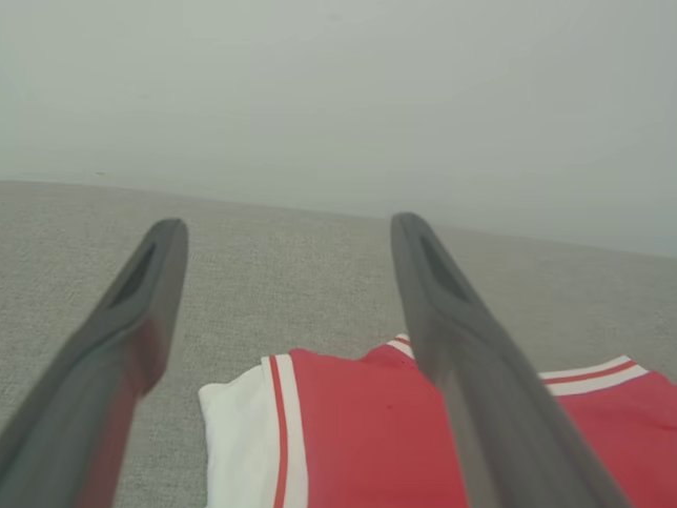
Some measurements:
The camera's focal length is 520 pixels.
Answer this for the image: the spot at pixel x=546, y=94 closer to the camera than the spot at pixel x=149, y=422?
(A) Yes (B) No
(B) No

Taking the spot at pixel x=345, y=492 as the reference, how far behind it is the spot at pixel x=3, y=9 in depth?
(A) 61.9 cm (B) 128.4 cm (C) 29.8 cm (D) 266.5 cm
(C) 29.8 cm

what's the real distance the spot at pixel x=345, y=492 to the garment at x=369, y=464
1.8 cm

What's the depth of the garment at x=369, y=464 in this frame?
(A) 13.3 cm (B) 24.2 cm
(B) 24.2 cm

Compute the depth of the spot at pixel x=130, y=207 in camera coordinates.
(A) 44.9 cm (B) 67.7 cm
(A) 44.9 cm

How far does the spot at pixel x=448, y=499 lie from the point of view of this shot?
(A) 48.0 cm (B) 11.4 cm (C) 23.3 cm (D) 5.5 cm
(C) 23.3 cm

Distance of the spot at pixel x=535, y=397 from camera < 10 cm?
(A) No (B) Yes
(B) Yes

